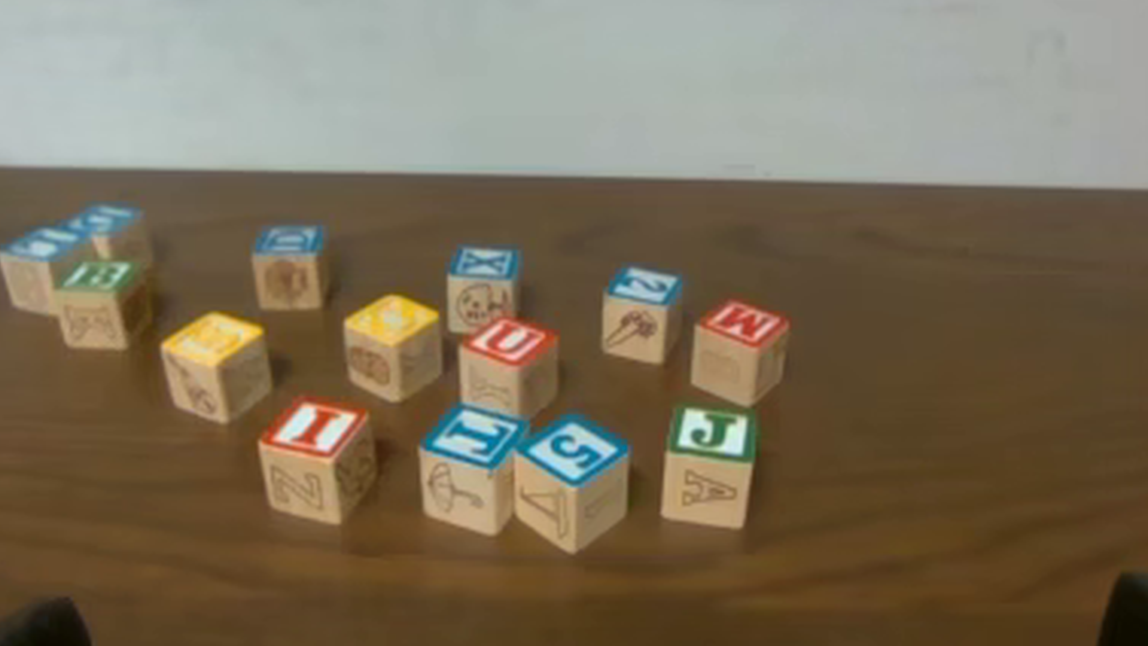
I'm curious how wide the yellow-topped cube at (391,336) is. [cm] A rough figure will do. 4 centimeters
From the camera, how far is the yellow-topped cube at (391,336) (cm)? A rough figure will do. 40 centimeters
Not the pixel distance, the real one: how far is the yellow-topped cube at (391,336) from the green block at (717,434) (cm)? A rough figure will do. 14 centimeters
